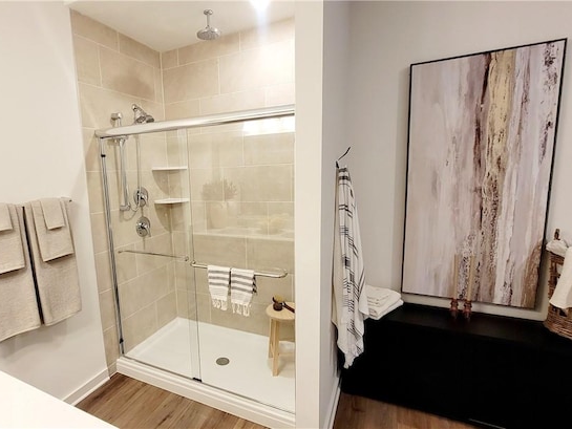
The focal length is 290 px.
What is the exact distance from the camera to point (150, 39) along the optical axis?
209cm

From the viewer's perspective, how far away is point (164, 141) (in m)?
2.03

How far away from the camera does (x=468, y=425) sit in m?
1.69

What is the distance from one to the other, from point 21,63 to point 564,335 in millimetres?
3154

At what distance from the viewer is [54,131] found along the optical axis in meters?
1.60

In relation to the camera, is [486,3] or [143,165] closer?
[486,3]

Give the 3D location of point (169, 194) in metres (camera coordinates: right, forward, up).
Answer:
(-0.92, 2.21, 0.16)

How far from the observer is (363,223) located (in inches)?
83.0

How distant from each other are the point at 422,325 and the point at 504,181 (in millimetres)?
958

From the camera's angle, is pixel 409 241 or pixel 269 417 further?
pixel 409 241

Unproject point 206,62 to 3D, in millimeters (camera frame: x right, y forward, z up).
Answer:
(-627, 2211, 1189)

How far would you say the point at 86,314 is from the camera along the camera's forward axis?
1.84 metres

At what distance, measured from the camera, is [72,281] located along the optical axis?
64.8 inches

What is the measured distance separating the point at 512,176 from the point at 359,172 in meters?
0.86

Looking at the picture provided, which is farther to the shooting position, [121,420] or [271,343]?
[271,343]

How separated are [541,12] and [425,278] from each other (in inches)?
63.3

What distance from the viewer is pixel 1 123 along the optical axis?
1361 millimetres

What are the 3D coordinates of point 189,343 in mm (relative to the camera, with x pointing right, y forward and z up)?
(-779, 2263, -1035)

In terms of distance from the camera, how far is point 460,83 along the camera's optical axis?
1755mm

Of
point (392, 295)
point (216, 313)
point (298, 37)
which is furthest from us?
point (216, 313)

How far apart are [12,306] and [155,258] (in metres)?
0.96

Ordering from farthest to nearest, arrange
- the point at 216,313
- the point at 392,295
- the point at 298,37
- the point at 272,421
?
the point at 216,313 > the point at 392,295 > the point at 272,421 > the point at 298,37

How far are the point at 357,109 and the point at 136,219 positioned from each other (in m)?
1.81
